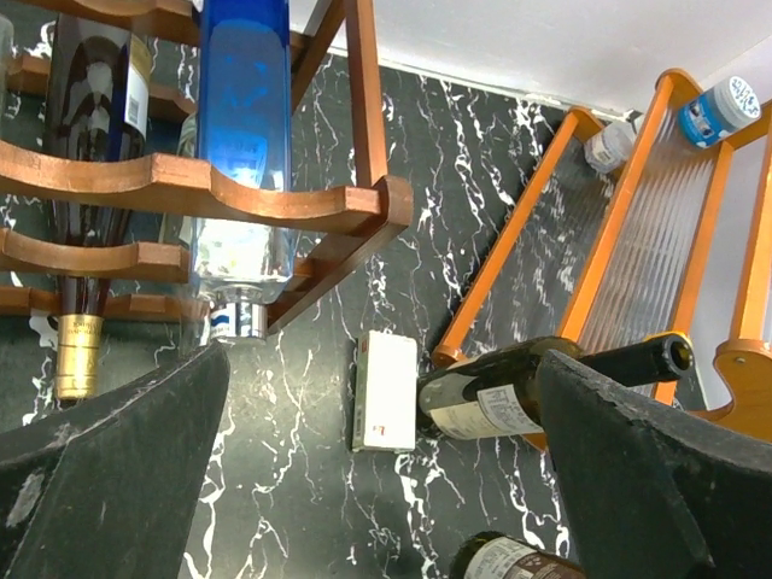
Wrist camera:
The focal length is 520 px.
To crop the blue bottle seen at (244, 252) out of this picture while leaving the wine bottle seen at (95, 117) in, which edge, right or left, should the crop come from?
right
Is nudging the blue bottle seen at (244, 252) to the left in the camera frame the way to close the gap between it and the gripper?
no
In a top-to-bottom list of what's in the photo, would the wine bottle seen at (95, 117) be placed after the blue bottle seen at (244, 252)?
no
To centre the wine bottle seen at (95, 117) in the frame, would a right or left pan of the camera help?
left
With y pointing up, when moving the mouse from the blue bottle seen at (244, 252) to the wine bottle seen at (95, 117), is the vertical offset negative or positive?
positive
